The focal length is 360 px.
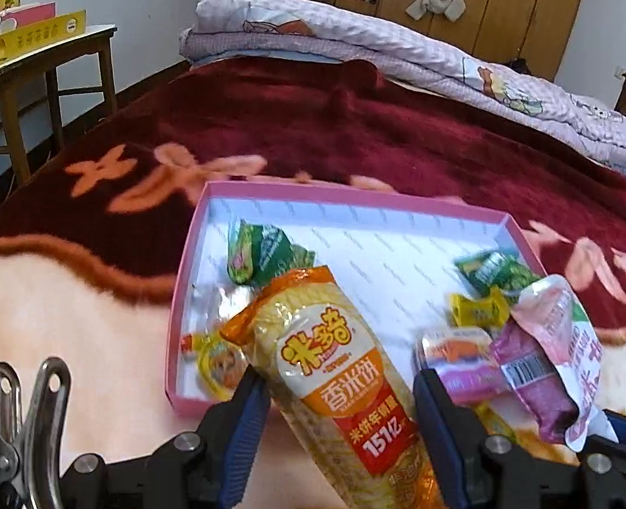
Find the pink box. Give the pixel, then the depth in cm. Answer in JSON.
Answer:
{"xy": [192, 259], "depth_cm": 22.7}

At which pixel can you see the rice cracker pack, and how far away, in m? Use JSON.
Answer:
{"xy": [334, 386], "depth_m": 0.100}

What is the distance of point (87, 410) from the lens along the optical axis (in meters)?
0.164

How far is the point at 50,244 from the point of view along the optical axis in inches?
9.60

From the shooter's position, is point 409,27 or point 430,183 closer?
point 430,183

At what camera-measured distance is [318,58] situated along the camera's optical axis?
90.4 centimetres

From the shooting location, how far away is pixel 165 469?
0.064 metres

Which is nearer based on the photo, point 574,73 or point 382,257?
point 382,257

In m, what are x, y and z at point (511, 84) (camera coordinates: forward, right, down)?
(0.982, 0.666, -0.604)

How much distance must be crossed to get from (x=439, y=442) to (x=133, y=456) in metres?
0.160

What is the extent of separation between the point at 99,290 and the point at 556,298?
281mm

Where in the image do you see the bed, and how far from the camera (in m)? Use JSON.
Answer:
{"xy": [65, 351], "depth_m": 0.186}

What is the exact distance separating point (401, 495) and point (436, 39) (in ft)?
9.675

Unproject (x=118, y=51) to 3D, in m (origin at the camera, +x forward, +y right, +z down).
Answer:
(1.596, -1.146, -1.198)

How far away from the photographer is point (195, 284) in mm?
224

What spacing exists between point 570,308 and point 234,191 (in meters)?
0.243

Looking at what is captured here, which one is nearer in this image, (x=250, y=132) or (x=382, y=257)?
(x=382, y=257)

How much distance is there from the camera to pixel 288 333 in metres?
0.104

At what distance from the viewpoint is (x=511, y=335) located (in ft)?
0.436

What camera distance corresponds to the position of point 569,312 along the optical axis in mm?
135
